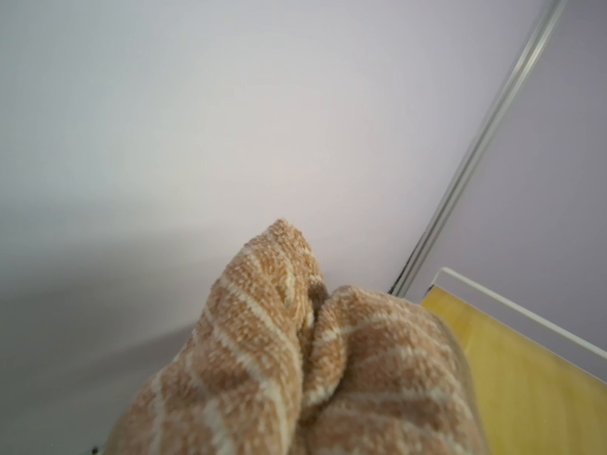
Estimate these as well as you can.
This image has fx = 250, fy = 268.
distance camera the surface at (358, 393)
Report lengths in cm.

6.2 cm

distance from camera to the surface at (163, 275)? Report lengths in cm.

29.4 cm

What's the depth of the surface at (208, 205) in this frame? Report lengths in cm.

29.6 cm

